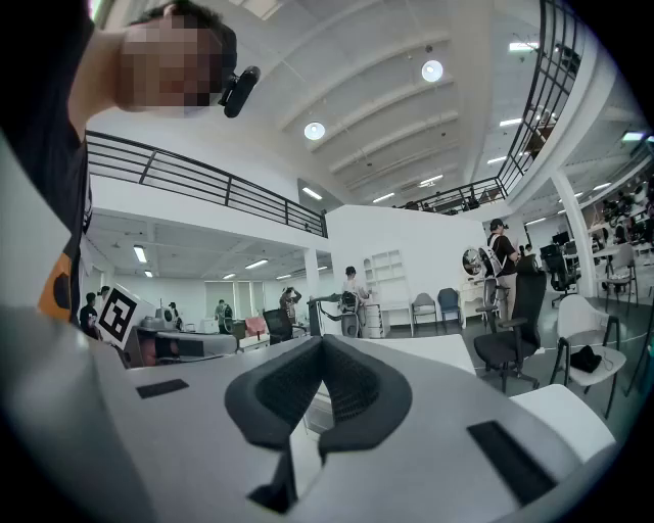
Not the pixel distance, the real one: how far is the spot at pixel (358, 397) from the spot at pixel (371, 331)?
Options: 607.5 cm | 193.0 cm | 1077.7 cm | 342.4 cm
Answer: 342.4 cm
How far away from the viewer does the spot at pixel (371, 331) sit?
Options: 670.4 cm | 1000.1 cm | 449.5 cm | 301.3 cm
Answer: 301.3 cm
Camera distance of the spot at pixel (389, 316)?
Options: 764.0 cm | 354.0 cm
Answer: 354.0 cm
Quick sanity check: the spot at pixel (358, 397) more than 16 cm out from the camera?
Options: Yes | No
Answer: No
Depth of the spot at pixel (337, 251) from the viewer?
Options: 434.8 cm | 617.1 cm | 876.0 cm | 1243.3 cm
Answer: 434.8 cm
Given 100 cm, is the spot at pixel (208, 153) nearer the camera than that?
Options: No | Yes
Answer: No
